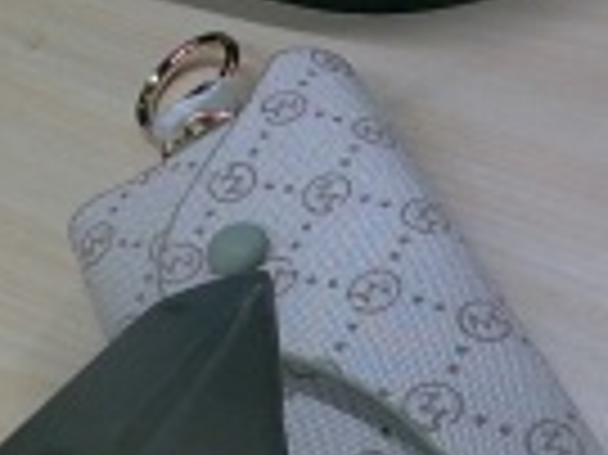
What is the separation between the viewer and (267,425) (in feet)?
0.32

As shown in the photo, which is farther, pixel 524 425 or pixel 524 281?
pixel 524 281

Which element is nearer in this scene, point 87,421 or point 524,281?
point 87,421

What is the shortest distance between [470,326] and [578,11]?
95 millimetres

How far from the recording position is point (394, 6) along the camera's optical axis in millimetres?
230

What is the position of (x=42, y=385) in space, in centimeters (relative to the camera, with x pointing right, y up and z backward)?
(-4.9, -3.1, -20.8)

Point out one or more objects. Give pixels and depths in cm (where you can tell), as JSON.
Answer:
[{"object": "grey patterned key pouch", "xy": [340, 380], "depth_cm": 14.8}, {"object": "metal ring", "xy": [182, 78]}]

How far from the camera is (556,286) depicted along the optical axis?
17.3cm

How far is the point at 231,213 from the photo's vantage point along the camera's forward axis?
6.92 inches

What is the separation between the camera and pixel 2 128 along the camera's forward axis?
262 millimetres

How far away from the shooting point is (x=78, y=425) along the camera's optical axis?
0.249 feet

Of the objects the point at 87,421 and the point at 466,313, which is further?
the point at 466,313

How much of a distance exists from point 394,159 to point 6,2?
0.520 feet

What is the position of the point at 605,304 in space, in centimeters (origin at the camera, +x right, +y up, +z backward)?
(5.3, -1.3, -16.7)

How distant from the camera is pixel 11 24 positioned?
0.29 metres

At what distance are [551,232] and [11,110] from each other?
0.15 m

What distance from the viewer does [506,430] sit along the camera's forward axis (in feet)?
0.44

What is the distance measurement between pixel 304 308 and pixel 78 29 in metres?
0.14
